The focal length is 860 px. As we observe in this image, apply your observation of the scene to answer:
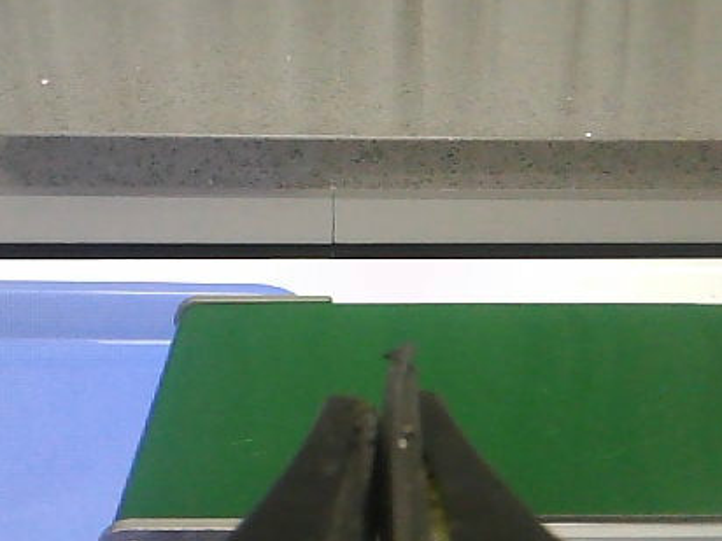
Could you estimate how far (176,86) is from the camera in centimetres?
66.5

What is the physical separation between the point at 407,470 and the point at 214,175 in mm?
512

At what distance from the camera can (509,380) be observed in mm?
393

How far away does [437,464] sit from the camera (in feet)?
0.308

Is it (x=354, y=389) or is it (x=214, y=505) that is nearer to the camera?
(x=214, y=505)

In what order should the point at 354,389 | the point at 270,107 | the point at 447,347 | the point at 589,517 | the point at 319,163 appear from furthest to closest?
the point at 270,107, the point at 319,163, the point at 447,347, the point at 354,389, the point at 589,517

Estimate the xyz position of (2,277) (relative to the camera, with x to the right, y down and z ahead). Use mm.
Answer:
(-243, 5, 592)

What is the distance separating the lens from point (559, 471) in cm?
34.0

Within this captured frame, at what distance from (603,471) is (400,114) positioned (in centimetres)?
34.6

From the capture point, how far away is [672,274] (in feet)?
1.967

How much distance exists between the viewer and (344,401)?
0.376 ft

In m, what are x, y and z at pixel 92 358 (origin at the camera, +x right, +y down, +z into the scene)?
(-0.158, 0.051, 0.511)

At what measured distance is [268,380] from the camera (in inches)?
15.43

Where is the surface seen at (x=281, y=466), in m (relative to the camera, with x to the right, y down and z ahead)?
(-0.031, 0.077, 0.342)

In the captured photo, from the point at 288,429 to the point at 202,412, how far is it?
0.128 ft

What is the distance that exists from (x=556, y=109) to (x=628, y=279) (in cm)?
13.5

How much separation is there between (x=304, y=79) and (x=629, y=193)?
0.270 metres

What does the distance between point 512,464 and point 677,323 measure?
0.143 m

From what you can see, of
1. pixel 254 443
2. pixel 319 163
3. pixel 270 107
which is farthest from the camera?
pixel 270 107

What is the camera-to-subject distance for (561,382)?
391 mm

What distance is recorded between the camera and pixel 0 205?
599mm

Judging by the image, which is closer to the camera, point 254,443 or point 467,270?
point 254,443
